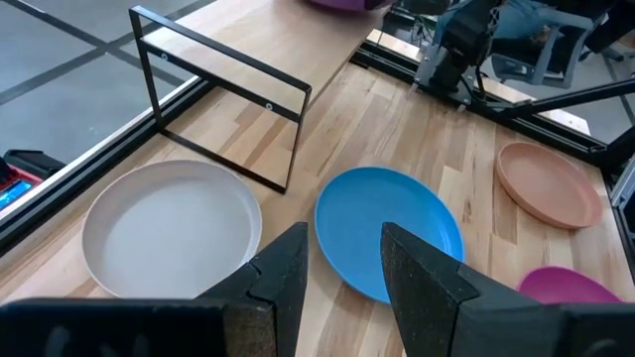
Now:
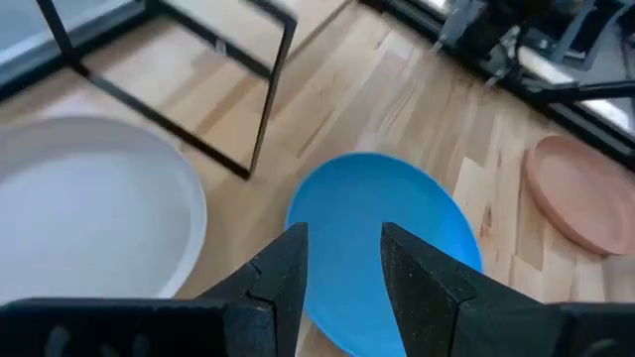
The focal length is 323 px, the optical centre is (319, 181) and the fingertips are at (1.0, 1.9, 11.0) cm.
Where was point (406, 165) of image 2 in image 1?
[398, 173]
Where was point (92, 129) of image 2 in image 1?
[180, 169]
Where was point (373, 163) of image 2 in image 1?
[373, 174]
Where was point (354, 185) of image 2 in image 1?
[361, 191]
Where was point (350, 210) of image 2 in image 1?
[359, 209]
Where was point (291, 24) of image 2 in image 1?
[308, 90]
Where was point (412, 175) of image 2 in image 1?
[404, 181]
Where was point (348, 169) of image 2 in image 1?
[355, 179]
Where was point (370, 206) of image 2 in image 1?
[373, 207]
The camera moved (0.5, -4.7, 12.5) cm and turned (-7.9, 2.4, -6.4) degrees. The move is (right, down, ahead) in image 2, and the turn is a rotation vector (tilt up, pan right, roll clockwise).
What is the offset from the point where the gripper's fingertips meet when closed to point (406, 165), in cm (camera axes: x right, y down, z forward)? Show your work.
Same point in image 1: (398, 173)
Lens distortion: small
Without the rotation = (398, 173) rotated by (7.9, -2.4, 6.4) degrees = (387, 137)
Parallax in y = 137 - 165 = -28 px
Pixels from centre = 137 - 181 = -44 px
Depth = (focal length · move down - pixels from centre · move ahead) / parallax = (323 · (-4.7) - (-44) · 12.5) / (-28) = (-1518.1 - (-550)) / (-28) = -968.1 / (-28) = 34.6 cm
Right of the camera = (x - centre x) · depth / focal length = (406 - 319) · 34.6 / 323 = 9.3 cm
Down from the camera = (y - centre y) · depth / focal length = (165 - 181) · 34.6 / 323 = -1.7 cm
From the fingertips = (right, down, depth) - fingertips = (9.3, -1.7, 34.6) - (1.0, 1.9, 11.0) = (8.3, -3.6, 23.6) cm
Between the fingers? no
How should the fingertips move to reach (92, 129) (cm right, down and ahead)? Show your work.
Same point in image 1: (180, 169)
Lens distortion: small
Without the rotation = (180, 169) rotated by (7.9, -2.4, 6.4) degrees = (166, 106)
Parallax in x = 166 - 92 = 74 px
Pixels from centre = 166 - 319 = -153 px
Depth = (focal length · move right - pixels from centre · move ahead) / parallax = (323 · 0.5 - (-153) · 12.5) / 74 = (161.5 - (-1912.5)) / 74 = 2074 / 74 = 28.0 cm
Right of the camera ≈ -19.9 cm
Down from the camera ≈ -4.6 cm
From the fingertips = (right, down, depth) - fingertips = (-19.9, -4.6, 28.0) - (1.0, 1.9, 11.0) = (-20.9, -6.5, 17.0) cm
Between the fingers? no
